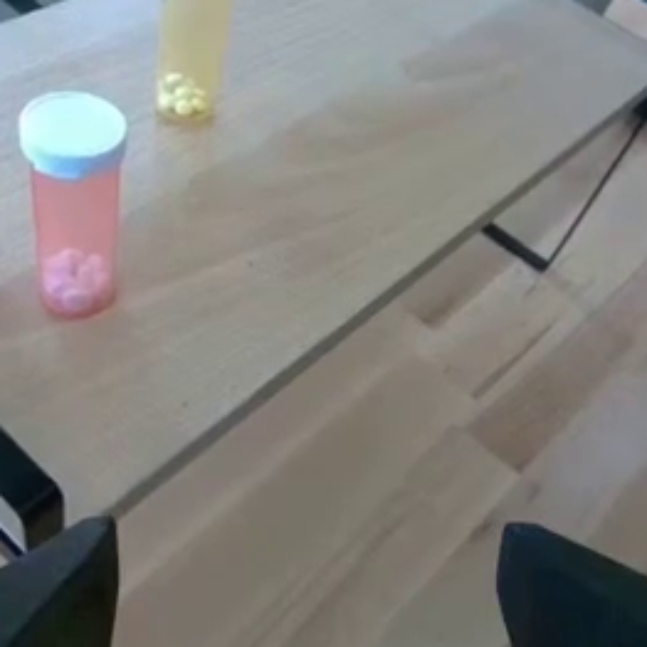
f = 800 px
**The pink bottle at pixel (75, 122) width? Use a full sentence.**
For the pink bottle at pixel (75, 122), the width is 2 cm.

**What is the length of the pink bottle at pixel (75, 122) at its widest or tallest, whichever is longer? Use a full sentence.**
Based on the photo, the length of the pink bottle at pixel (75, 122) is estimated at 6 cm.

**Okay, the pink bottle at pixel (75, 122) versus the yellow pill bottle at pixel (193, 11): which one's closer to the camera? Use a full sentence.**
Between the yellow pill bottle at pixel (193, 11) and the pink bottle at pixel (75, 122), the nearer to the camera turns out to be the pink bottle.

